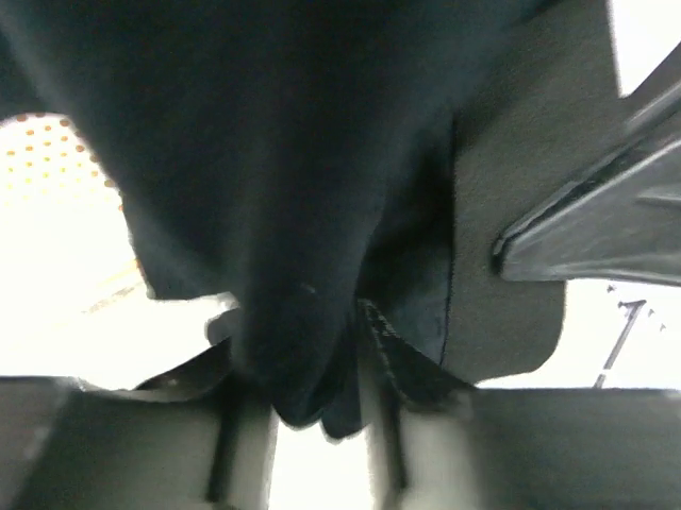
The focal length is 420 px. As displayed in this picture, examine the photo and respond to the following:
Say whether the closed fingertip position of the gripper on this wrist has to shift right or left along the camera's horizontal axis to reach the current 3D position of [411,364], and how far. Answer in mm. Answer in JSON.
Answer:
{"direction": "right", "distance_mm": 21}

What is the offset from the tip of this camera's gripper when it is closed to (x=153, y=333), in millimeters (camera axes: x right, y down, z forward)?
(-139, 41, 175)

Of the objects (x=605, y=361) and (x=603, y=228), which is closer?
(x=603, y=228)

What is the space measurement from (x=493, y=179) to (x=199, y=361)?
0.081 metres

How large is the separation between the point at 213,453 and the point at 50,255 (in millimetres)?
305

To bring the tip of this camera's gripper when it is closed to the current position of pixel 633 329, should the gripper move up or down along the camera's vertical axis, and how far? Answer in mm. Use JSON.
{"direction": "down", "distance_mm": 88}

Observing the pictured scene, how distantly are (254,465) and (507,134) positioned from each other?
0.097 m

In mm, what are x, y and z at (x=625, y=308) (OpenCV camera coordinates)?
(430, 77, 619)

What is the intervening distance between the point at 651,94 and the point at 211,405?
11.6cm

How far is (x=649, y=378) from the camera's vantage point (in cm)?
58.1

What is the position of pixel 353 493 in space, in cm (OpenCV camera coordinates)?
(1.3, 20.0, 35.0)

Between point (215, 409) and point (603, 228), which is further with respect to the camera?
point (603, 228)

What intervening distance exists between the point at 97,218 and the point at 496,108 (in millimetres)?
316

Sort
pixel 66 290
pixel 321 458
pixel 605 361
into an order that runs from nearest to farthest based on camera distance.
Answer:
pixel 66 290, pixel 321 458, pixel 605 361

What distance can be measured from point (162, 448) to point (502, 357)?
0.358ft

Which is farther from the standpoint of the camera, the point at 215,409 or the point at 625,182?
the point at 625,182

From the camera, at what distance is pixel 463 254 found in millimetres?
110

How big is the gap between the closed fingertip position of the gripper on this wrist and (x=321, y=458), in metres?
0.250

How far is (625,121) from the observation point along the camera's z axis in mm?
96

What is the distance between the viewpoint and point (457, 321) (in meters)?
0.124

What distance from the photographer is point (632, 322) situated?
2.013 ft

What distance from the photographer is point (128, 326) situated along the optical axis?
31.7 centimetres

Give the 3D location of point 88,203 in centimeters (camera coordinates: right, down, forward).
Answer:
(-19.3, -4.2, 31.9)

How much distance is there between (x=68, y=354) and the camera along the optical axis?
29.5cm

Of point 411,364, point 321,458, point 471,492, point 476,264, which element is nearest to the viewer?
point 471,492

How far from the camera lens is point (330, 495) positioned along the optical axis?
34.1 centimetres

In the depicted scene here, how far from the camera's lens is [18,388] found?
0.110ft
